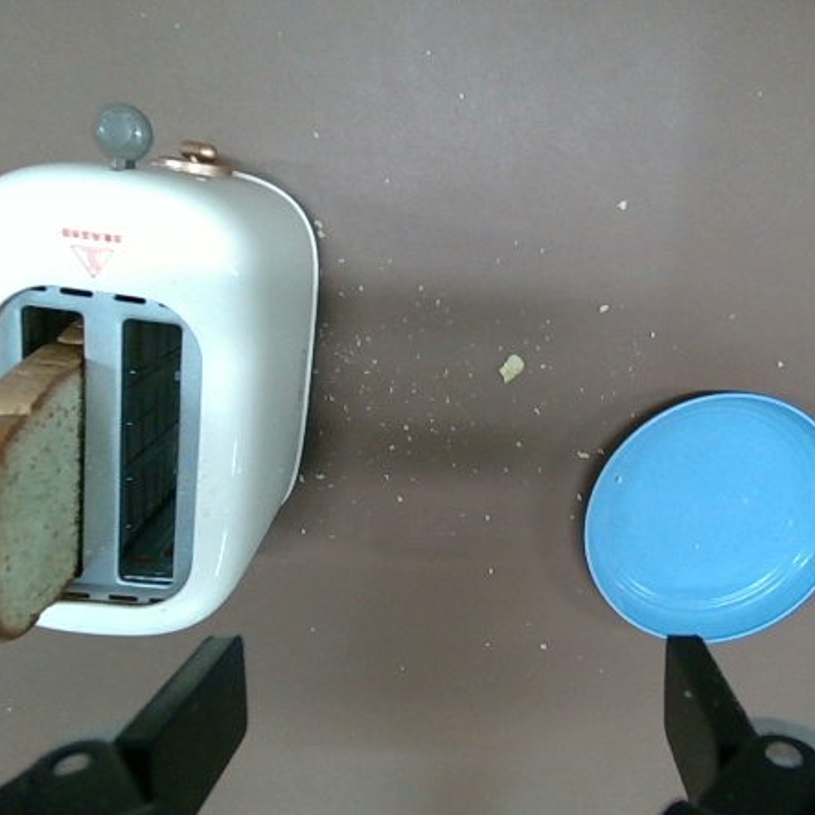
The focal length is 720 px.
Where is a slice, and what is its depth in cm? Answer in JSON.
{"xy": [4, 488], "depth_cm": 25.9}
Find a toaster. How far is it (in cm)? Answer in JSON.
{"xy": [179, 258], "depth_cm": 30.0}
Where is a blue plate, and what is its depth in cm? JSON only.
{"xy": [720, 506], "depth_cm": 53.0}
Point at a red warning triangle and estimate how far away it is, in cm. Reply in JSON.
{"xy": [94, 258], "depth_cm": 29.5}
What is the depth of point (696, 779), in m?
0.122
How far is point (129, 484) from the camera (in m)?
0.340
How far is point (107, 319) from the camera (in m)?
0.307
